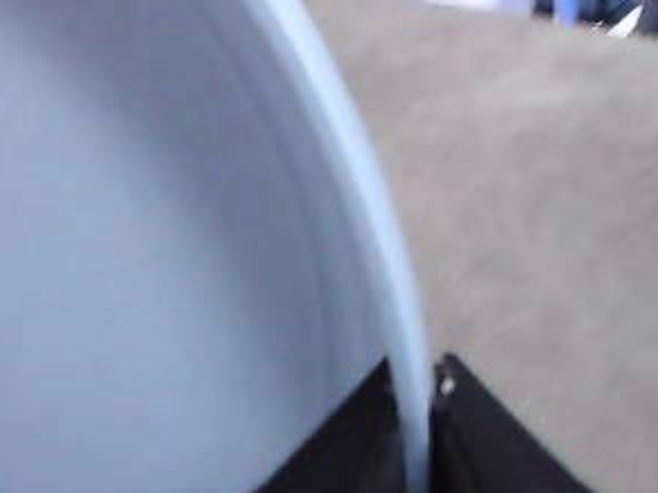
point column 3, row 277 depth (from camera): 16.9 centimeters
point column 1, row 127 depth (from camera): 15.7 centimeters
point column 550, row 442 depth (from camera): 46.9 centimeters
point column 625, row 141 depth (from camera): 66.2 centimeters
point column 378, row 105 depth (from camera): 73.3 centimeters
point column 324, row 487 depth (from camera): 9.7 centimeters
